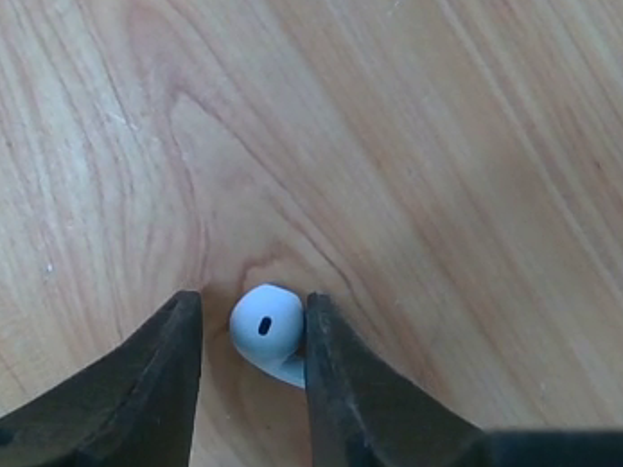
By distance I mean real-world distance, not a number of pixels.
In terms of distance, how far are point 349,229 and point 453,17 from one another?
0.049 metres

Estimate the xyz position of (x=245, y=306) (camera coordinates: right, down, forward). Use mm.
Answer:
(-14, 15, 146)

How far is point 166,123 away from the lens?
0.492 feet

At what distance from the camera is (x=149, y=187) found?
15.2 cm

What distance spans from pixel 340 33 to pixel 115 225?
0.064 meters

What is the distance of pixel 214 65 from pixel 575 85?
7.5 centimetres

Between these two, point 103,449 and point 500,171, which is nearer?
point 103,449

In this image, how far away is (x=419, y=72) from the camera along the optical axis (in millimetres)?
146

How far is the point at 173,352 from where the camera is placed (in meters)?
0.110

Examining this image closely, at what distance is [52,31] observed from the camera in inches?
5.87

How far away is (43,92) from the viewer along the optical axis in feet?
0.494

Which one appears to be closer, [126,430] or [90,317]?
[126,430]

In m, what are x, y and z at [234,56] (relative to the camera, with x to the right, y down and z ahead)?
(-0.017, -0.038, 0.147)

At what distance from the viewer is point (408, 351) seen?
15.2 centimetres

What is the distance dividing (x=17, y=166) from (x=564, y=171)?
0.388 feet

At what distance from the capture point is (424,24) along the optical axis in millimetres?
145

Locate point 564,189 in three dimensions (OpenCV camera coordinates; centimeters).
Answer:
(5.2, -0.9, 14.7)

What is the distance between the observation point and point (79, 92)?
0.150 meters

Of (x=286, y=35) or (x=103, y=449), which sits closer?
(x=103, y=449)

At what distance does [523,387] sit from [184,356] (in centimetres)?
7.5

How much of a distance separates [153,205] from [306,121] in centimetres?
3.8
